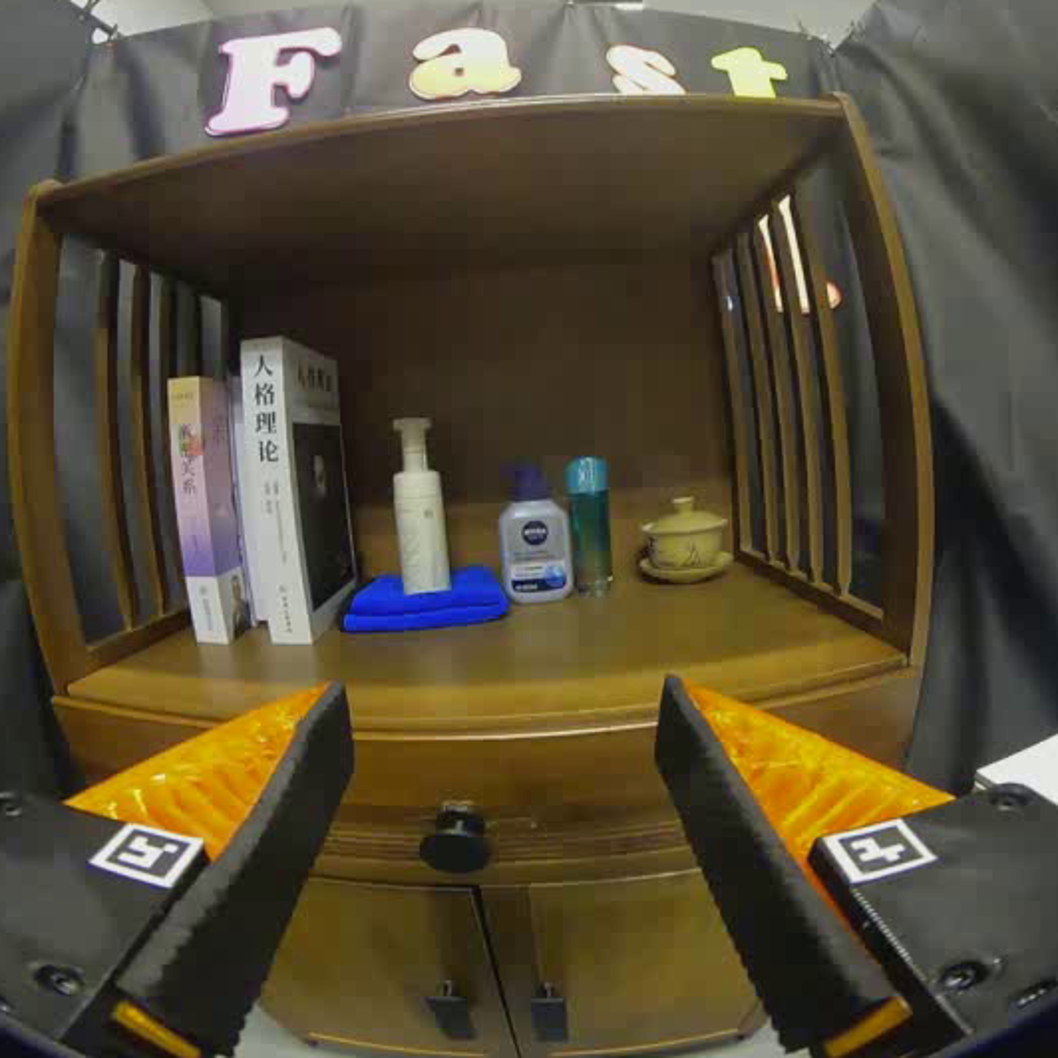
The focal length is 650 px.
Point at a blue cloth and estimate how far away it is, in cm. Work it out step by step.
Location: (468, 603)
Endpoints: (345, 609), (501, 591)
Apparent span = sqrt((501 - 345)^2 + (609 - 591)^2) = 157 px
Physical span: about 12.6 cm
Depth = focal length * physical span / apparent span = 650 * 12.6 / 157 = 52.2 cm
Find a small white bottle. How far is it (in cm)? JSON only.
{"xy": [414, 484], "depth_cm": 55.6}
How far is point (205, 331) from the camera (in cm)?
62.2
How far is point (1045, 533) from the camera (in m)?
0.74
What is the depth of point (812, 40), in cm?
176.9
